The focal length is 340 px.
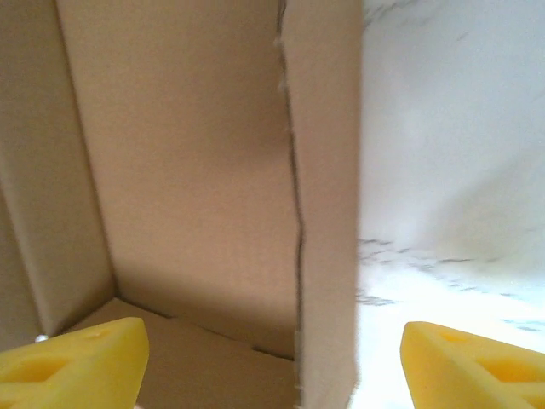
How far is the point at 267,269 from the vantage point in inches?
6.00

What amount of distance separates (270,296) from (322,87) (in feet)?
0.33

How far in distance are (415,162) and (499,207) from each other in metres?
0.03

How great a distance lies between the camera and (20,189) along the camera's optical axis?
167mm

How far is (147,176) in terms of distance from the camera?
0.18m

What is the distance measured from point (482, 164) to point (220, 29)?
105mm

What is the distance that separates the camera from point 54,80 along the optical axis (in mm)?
177

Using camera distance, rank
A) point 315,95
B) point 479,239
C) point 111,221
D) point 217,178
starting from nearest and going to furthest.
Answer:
point 315,95
point 479,239
point 217,178
point 111,221

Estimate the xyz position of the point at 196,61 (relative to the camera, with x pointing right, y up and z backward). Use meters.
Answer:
(-0.032, 0.061, -0.141)

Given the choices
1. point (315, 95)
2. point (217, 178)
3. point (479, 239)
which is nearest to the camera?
point (315, 95)

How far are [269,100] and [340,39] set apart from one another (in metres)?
0.04

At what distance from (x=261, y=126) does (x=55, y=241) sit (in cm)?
13.6

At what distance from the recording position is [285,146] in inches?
5.14

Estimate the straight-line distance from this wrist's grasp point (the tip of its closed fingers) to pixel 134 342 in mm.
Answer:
37

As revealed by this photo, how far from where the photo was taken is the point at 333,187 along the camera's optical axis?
0.321 feet

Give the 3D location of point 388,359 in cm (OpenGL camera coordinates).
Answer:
(4.7, -6.1, -13.3)

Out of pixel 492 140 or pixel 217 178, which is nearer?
pixel 492 140

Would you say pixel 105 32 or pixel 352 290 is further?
pixel 105 32

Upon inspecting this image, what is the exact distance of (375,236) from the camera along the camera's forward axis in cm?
12.2

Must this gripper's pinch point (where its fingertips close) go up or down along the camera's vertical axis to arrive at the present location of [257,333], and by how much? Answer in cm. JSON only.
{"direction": "down", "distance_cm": 2.7}

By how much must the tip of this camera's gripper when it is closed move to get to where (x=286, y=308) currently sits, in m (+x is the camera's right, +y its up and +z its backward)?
(0.006, -0.010, -0.060)

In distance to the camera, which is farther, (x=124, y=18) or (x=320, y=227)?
(x=124, y=18)

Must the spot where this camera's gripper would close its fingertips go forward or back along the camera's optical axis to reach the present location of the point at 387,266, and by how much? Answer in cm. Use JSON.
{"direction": "forward", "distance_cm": 3.0}

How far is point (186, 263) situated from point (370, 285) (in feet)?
0.32

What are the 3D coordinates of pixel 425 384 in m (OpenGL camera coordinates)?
(0.037, -0.043, -0.080)

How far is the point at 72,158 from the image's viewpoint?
0.19 meters

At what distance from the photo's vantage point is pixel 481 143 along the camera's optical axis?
0.10 m
